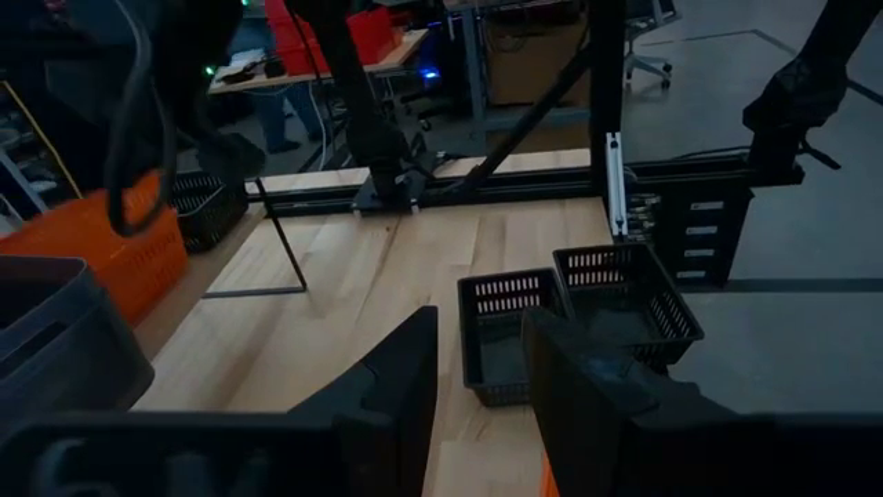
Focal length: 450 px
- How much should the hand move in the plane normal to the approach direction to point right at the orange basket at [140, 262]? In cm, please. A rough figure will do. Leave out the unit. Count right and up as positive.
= [-29, -9]
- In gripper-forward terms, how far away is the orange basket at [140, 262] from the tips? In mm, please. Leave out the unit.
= 281
